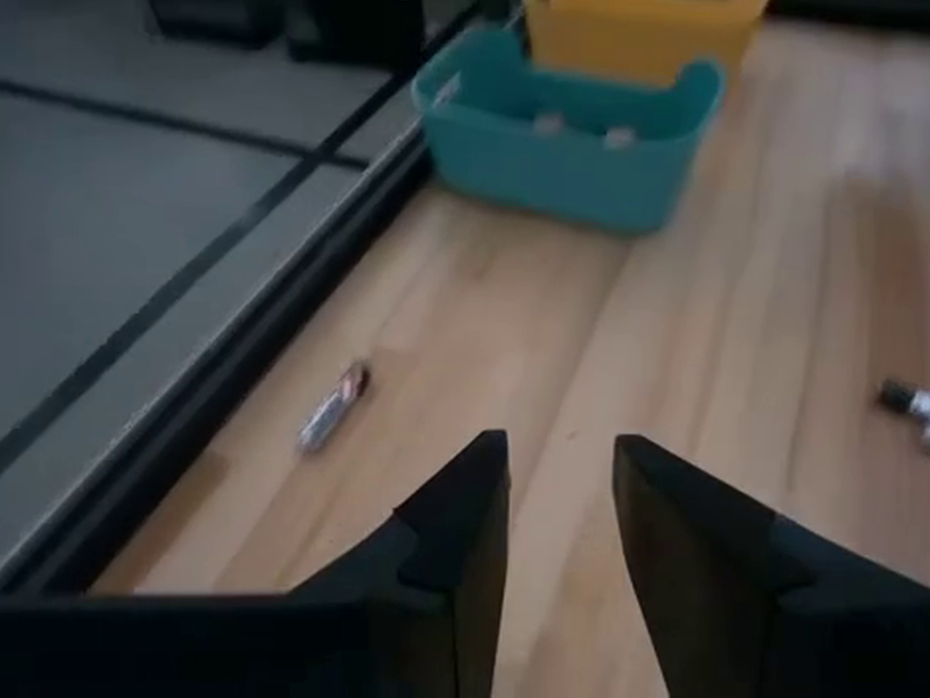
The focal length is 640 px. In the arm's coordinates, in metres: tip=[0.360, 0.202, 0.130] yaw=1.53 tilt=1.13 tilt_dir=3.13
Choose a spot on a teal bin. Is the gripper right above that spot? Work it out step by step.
Teal bin: pixel (568, 145)
Going straight down, the gripper lands at: (555, 697)
Gap right in the picture ≈ 0.018 m
Gap up in the picture ≈ 0.221 m
Picture right, in the arm's axes = (cos(yaw), sin(yaw)) = (cos(1.53), sin(1.53)) = (0.041, 0.999)
Picture up, in the arm's axes = (-sin(yaw), cos(yaw)) = (-0.999, 0.041)
Move = gap right · picture right + gap up · picture up = 0.018 · (0.041, 0.999) + 0.221 · (-0.999, 0.041) = (-0.220, 0.027) m
Target = tip + move = (0.360, 0.202) + (-0.220, 0.027) = (0.140, 0.229) m
Length of the move = √((-0.220)² + 0.027²) = 0.222 m
Lined up (within 0.02 m)? 0.222 ≥ 0.02, so no
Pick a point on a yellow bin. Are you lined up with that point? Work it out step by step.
Yellow bin: pixel (625, 32)
Going straight down, the gripper lands at: (555, 697)
Gap right in the picture ≈ 0.064 m
Gap up in the picture ≈ 0.353 m
Picture right, in the arm's axes = (cos(yaw), sin(yaw)) = (cos(1.53), sin(1.53)) = (0.041, 0.999)
Picture up, in the arm's axes = (-sin(yaw), cos(yaw)) = (-0.999, 0.041)
Move = gap right · picture right + gap up · picture up = 0.064 · (0.041, 0.999) + 0.353 · (-0.999, 0.041) = (-0.350, 0.078) m
Target = tip + move = (0.360, 0.202) + (-0.350, 0.078) = (0.010, 0.280) m
Length of the move = √((-0.350)² + 0.078²) = 0.359 m
Lined up (within 0.02 m)? 0.359 ≥ 0.02, so no
